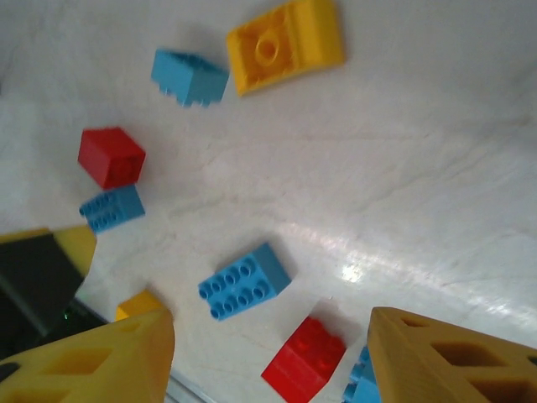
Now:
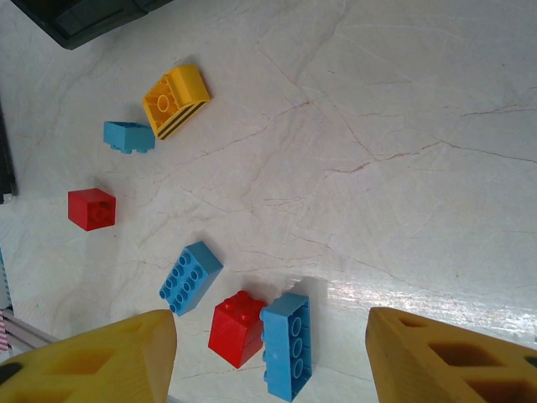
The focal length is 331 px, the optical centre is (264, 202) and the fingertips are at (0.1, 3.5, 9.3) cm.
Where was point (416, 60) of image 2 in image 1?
out of view
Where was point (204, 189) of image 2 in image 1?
[290, 182]
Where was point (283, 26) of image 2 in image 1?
out of view
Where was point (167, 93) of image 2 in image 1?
[280, 36]
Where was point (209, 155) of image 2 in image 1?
[312, 141]
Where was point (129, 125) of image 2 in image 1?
[196, 64]
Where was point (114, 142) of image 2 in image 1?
[170, 85]
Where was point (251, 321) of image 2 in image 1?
[330, 372]
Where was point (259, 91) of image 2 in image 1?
[438, 77]
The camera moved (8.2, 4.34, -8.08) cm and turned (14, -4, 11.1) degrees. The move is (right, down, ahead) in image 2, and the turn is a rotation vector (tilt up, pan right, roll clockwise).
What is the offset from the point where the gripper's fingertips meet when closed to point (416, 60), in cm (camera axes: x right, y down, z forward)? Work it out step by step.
Match in image 1: out of view, so can't triangulate
Estimated depth ≈ 17.3 cm
Right of the camera = (x − centre x) × depth ÷ focal length = (416 − 264) × 17.3 ÷ 331 = 7.9 cm
Down from the camera = (y − centre y) × depth ÷ focal length = (60 − 202) × 17.3 ÷ 331 = -7.4 cm
From the fingertips = (right, down, depth) − fingertips = (7.9, -7.4, 17.3) − (0.1, 3.5, 9.3) = (7.8, -10.9, 8.0) cm
Between the fingers? no
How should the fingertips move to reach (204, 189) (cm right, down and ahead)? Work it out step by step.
Match in image 1: (290, 182)
Lens distortion: small
With the camera's turn undone = (290, 182) rotated by (-14, 4, -11.1) degrees = (317, 256)
Parallax in x = 317 − 204 = 113 px
Pixels from centre = 317 − 264 = 53 px
Depth = (focal length × move right − pixels from centre × move ahead) ÷ parallax = (331 × 8.2 − 53 × (-8.08)) ÷ 113 = (2714.2 − (-428.24)) ÷ 113 = 3142.44 ÷ 113 = 27.8 cm
Right of the camera = (x − centre x) × depth ÷ focal length = (204 − 264) × 27.8 ÷ 331 = -5.0 cm
Down from the camera = (y − centre y) × depth ÷ focal length = (189 − 202) × 27.8 ÷ 331 = -1.1 cm
From the fingertips = (right, down, depth) − fingertips = (-5.0, -1.1, 27.8) − (0.1, 3.5, 9.3) = (-5.1, -4.6, 18.5) cm
Between the fingers? no
